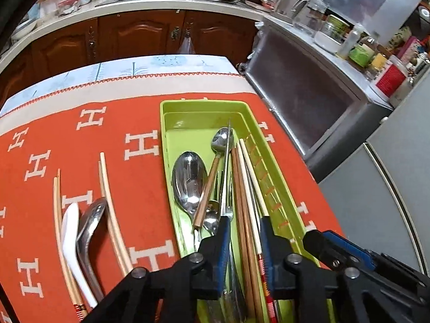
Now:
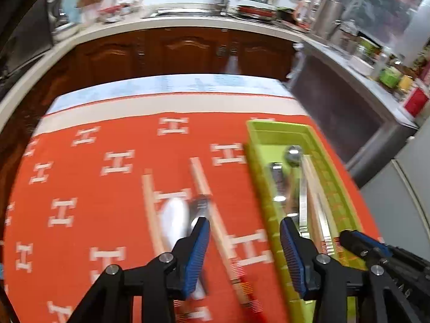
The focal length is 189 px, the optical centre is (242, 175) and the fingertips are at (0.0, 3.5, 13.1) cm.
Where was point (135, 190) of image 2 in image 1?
[48, 195]
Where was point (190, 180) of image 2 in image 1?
[98, 179]
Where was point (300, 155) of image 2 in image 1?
[228, 140]
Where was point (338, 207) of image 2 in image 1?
[279, 208]
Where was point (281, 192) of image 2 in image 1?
[196, 191]
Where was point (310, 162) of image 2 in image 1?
[244, 147]
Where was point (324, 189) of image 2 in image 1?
[260, 183]
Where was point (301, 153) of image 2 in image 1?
[230, 137]
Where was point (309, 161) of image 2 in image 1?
[242, 146]
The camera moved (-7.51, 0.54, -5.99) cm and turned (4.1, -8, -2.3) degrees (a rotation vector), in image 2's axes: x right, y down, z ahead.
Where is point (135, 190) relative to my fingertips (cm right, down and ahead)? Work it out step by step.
Same point in image 1: (48, 195)
Lens distortion: too large to triangulate
Depth ≈ 22.6 cm
Right of the camera ≈ -14.4 cm
Down from the camera ≈ 2.0 cm
From the fingertips = (right, down, depth) - fingertips = (-14.4, 2.0, 22.6) - (0.0, 3.5, 13.1) = (-14.4, -1.5, 9.5) cm
Is that point where the fingertips would close? no
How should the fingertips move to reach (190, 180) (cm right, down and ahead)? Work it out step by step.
Same point in image 1: (98, 179)
Lens distortion: too large to triangulate
Depth ≈ 25.6 cm
Right of the camera ≈ -7.2 cm
Down from the camera ≈ 0.6 cm
From the fingertips = (right, down, depth) - fingertips = (-7.2, 0.6, 25.6) - (0.0, 3.5, 13.1) = (-7.2, -2.9, 12.5) cm
Is that point where the fingertips would close? no
